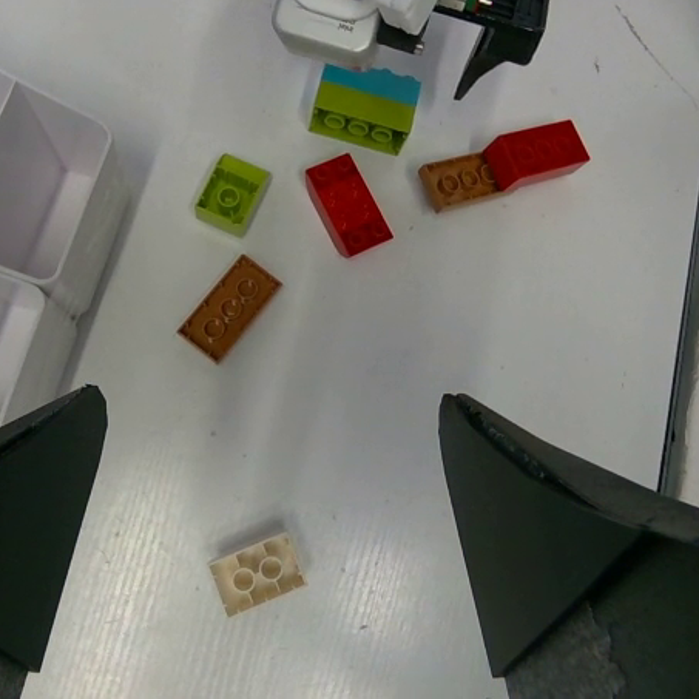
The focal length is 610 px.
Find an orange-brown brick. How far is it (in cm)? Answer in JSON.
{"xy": [229, 307], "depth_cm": 37.2}
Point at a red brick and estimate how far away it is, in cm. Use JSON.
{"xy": [347, 204], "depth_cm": 37.9}
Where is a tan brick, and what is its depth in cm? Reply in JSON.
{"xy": [258, 571], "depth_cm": 33.1}
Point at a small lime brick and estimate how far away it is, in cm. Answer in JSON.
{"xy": [232, 193], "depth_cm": 37.7}
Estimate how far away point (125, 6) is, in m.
0.413
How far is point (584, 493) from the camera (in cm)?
8.6
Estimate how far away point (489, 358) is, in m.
0.388
